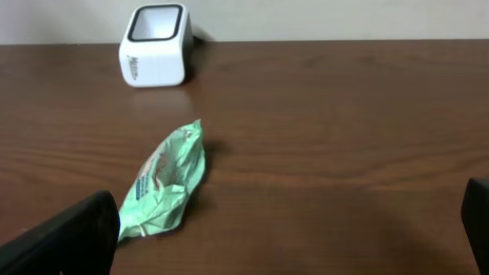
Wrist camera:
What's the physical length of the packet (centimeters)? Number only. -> 10.8
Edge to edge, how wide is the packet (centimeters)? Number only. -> 4.7
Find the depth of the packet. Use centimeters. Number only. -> 29.0
